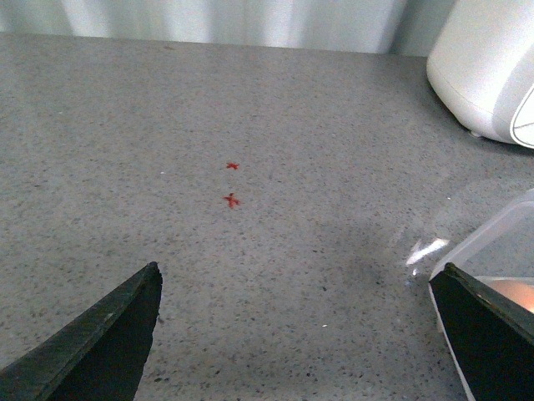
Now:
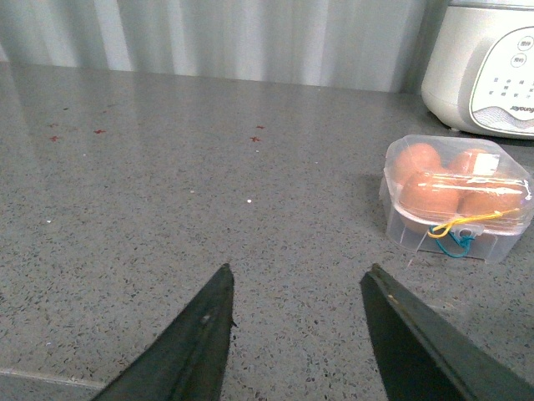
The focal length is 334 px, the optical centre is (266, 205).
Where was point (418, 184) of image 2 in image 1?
out of view
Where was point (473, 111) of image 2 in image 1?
[515, 127]
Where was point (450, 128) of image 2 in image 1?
[470, 131]
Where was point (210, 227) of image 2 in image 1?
out of view
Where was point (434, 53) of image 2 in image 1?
[455, 21]
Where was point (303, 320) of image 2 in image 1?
out of view
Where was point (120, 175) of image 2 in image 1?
hidden
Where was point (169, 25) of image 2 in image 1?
out of view
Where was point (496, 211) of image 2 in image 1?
out of view
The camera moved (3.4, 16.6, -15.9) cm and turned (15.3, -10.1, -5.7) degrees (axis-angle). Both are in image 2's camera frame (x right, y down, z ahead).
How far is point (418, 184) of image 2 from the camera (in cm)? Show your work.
In image 1: out of view, so can't triangulate
Depth by eye: about 25.9 cm
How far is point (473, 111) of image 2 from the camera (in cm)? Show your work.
In image 1: (515, 127)
Lens distortion: small
Without the rotation = (515, 127) rotated by (-15.3, 10.1, 5.7) degrees = (619, 244)
Parallax in x = 619 - 473 = 146 px
Pixels from centre = 619 - 266 = 353 px
Depth = (focal length * move right - pixels from centre * move ahead) / parallax = (334 * 3.4 - 353 * (-15.9)) / 146 = (1135.6 - (-5612.7)) / 146 = 6748.3 / 146 = 46.2 cm
